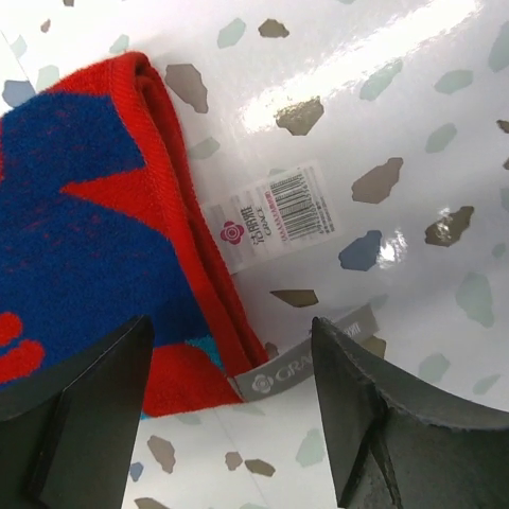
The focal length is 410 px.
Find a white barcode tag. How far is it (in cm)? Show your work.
Position in the image: (282, 214)
Opposite edges: (257, 183), (286, 254)
Apparent span = sqrt((286 - 257)**2 + (254 - 183)**2) = 77 px
True span ~ 2.9 cm
Depth = focal length * true span / apparent span = 410 * 2.9 / 77 = 15.4 cm
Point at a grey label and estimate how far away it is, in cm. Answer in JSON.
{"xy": [286, 370], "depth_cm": 14.7}
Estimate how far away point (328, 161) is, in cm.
15.0
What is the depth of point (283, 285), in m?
0.16
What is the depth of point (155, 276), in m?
0.15
